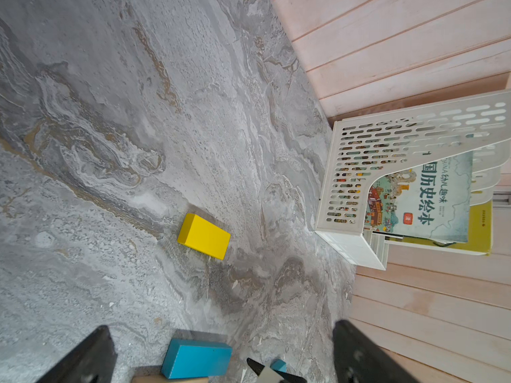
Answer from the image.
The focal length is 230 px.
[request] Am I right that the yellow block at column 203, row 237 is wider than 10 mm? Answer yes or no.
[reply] yes
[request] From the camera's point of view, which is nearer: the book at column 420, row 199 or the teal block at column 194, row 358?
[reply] teal block
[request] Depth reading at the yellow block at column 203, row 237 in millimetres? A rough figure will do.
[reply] 235
